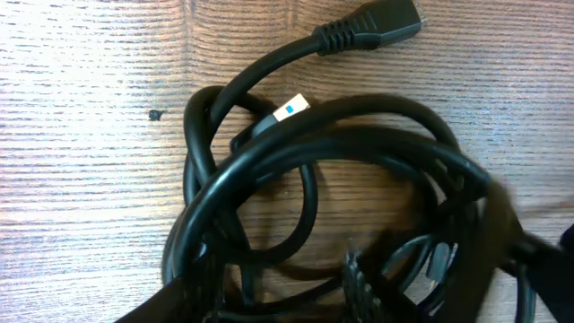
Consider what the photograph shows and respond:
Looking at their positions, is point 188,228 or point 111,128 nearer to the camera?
point 188,228

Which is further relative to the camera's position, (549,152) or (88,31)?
(549,152)

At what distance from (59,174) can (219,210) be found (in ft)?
0.234

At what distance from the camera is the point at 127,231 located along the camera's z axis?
0.392 ft

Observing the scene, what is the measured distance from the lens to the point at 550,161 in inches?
5.41

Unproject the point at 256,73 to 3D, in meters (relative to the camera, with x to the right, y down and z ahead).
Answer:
(-0.010, -0.028, 0.093)

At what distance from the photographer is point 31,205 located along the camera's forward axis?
0.112 meters

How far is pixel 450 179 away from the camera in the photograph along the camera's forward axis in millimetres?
115

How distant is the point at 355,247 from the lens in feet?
0.443

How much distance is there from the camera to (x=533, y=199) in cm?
14.2

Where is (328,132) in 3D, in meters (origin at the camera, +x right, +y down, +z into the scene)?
(0.013, -0.010, 0.096)

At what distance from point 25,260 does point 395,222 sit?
0.516 ft

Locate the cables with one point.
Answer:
[386,117]

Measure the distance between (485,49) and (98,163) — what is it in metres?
0.163

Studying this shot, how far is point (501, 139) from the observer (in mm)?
131

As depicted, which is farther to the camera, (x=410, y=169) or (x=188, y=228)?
(x=410, y=169)

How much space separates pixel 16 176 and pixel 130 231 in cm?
4.5

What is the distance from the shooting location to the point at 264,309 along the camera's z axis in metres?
0.129
